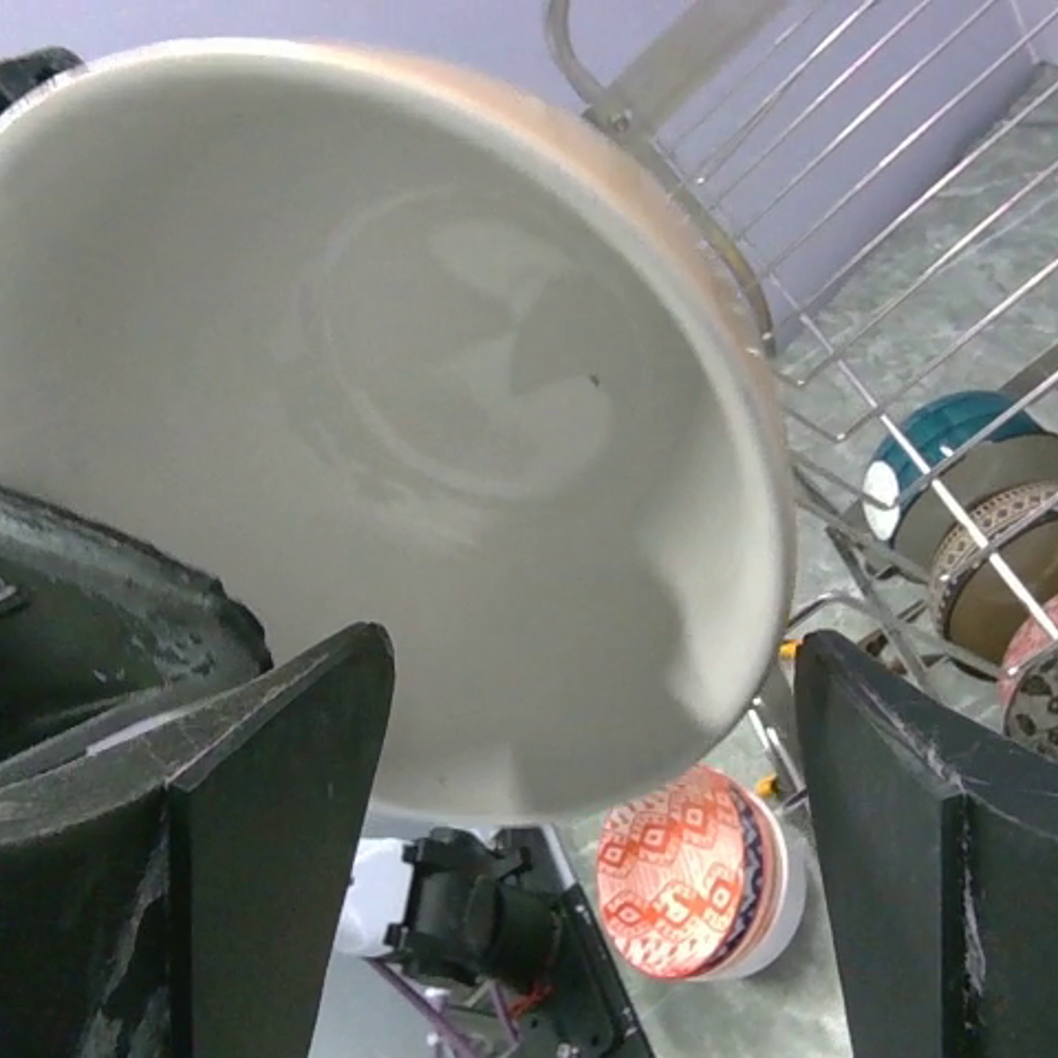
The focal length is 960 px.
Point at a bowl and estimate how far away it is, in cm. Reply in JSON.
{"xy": [336, 331], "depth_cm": 15.0}
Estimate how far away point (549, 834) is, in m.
0.727
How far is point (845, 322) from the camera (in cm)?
79.6
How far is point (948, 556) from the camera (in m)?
0.466
